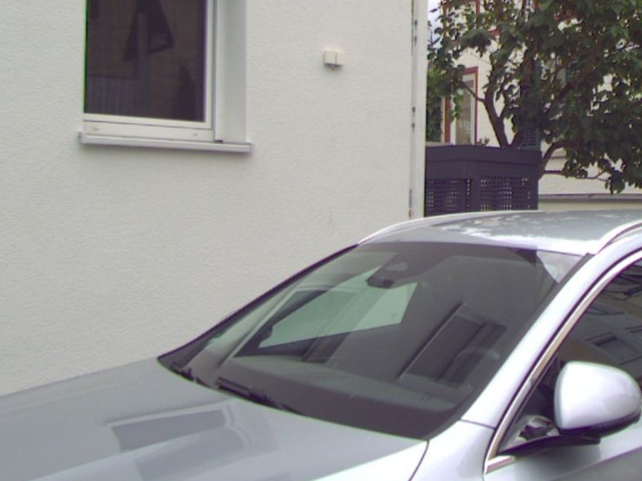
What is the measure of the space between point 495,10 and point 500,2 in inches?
4.7

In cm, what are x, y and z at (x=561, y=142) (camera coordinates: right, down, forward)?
(234, -91, 818)

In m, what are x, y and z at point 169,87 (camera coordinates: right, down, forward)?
(-0.94, -0.94, 5.61)

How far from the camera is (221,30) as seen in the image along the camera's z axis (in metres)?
5.77

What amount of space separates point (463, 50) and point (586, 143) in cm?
162

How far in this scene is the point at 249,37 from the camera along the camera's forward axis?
5566 mm

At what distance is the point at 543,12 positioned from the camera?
22.7 ft

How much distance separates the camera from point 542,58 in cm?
767

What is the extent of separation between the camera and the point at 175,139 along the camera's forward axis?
527 centimetres

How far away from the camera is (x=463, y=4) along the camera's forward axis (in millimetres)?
7448

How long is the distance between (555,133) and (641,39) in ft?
3.79

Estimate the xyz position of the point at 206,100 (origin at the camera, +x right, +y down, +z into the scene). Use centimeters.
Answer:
(-73, -88, 573)

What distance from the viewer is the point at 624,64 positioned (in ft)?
23.0

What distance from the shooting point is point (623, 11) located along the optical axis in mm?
8089

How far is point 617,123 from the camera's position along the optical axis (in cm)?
757
